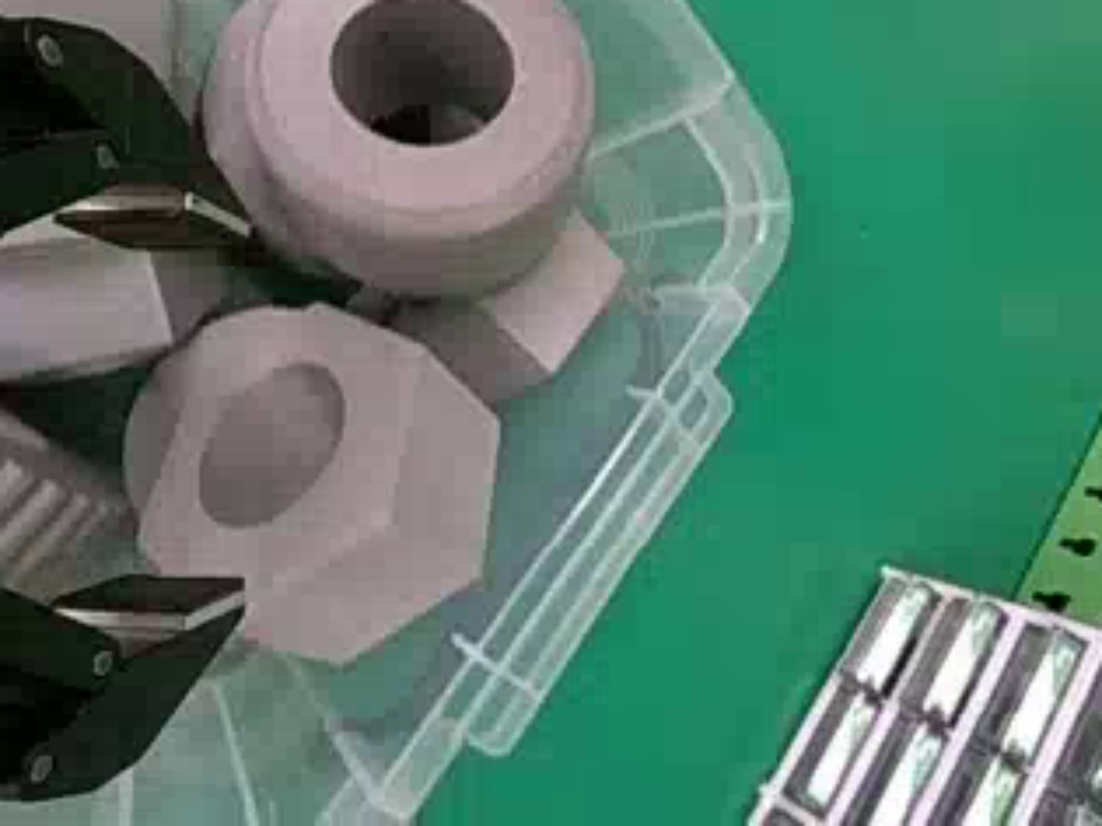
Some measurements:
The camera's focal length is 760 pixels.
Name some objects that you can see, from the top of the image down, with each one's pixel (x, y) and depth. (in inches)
gray hexagonal nut: [509, 341], 10.2 in
gray hexagonal nut: [323, 460], 9.1 in

